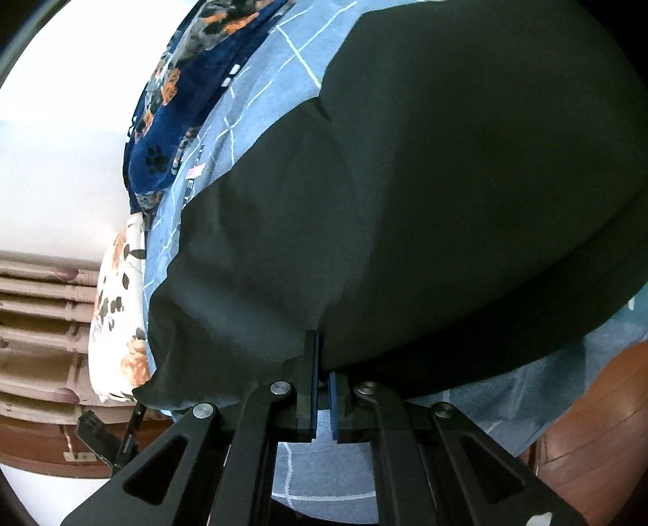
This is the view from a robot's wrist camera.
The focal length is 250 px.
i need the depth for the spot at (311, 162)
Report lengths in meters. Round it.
around 0.15 meters
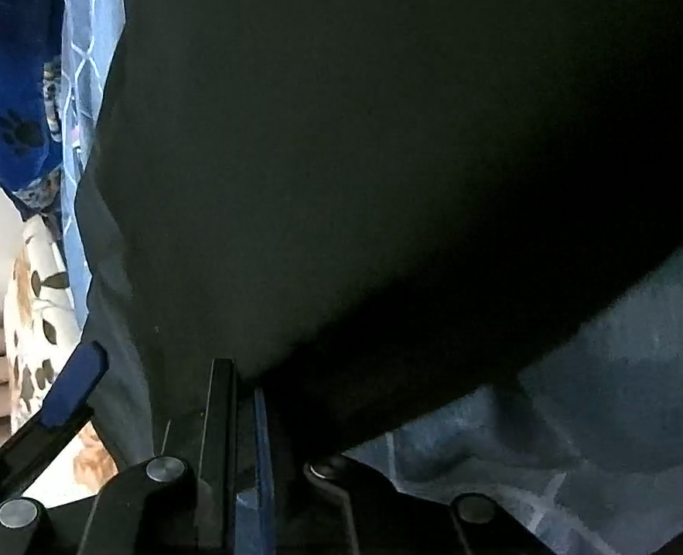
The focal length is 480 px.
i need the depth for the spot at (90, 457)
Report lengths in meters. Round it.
around 0.67 meters
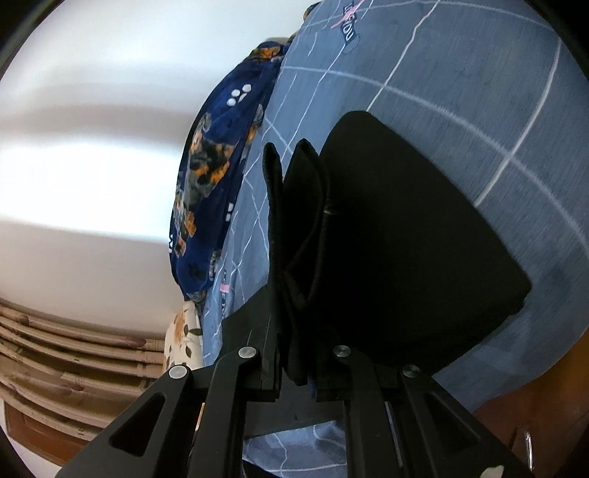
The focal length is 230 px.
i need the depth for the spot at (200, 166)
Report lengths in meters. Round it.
around 0.47 meters
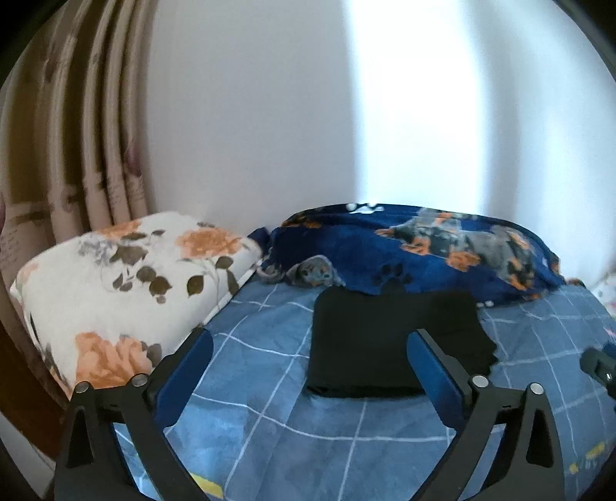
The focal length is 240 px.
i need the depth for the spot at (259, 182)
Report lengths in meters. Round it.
around 0.63 meters
